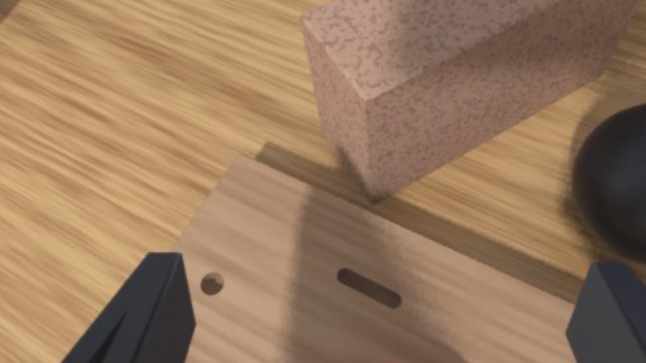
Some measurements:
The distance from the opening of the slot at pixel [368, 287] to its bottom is 0.7 cm.
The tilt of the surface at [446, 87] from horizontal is 90°.
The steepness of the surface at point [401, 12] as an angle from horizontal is 0°.
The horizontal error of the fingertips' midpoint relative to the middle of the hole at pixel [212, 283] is 4.8 cm.
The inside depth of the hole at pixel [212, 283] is 0.5 cm.
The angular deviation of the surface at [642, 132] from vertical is 56°.
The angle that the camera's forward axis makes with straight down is 28°.
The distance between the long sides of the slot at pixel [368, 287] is 0.4 cm.
